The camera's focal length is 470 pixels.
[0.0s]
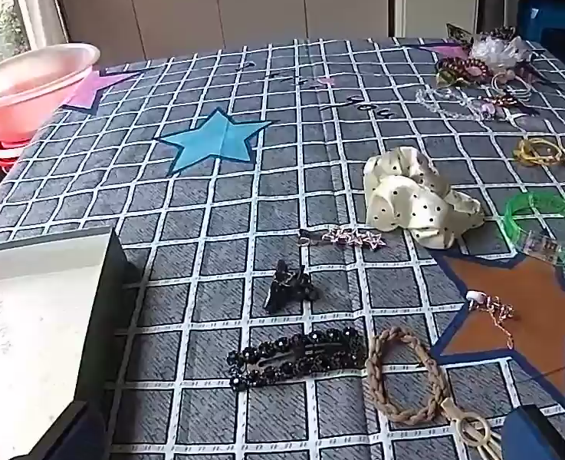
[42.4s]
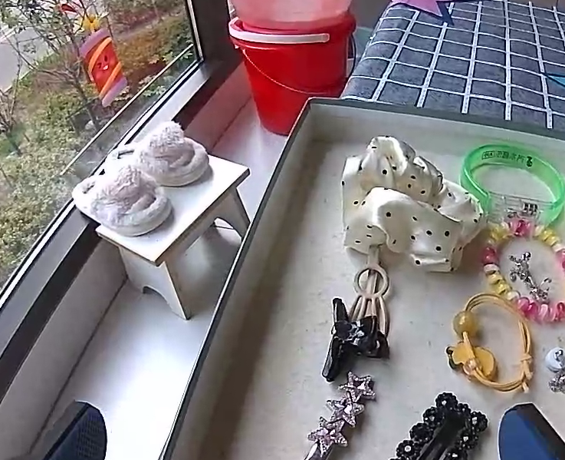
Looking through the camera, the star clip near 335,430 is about 19.6 cm away.
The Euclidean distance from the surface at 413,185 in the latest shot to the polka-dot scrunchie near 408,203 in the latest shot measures 3.6 cm.
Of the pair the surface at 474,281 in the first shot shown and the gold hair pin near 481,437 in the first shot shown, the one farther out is the surface at 474,281 in the first shot shown.
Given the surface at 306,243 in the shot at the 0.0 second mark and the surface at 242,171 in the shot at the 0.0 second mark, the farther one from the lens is the surface at 242,171 in the shot at the 0.0 second mark.
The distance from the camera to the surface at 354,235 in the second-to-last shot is 35.3 cm.
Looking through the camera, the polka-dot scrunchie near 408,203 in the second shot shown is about 22.9 cm away.
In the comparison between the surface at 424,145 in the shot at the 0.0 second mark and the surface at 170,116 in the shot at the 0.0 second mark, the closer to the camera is the surface at 424,145 in the shot at the 0.0 second mark.
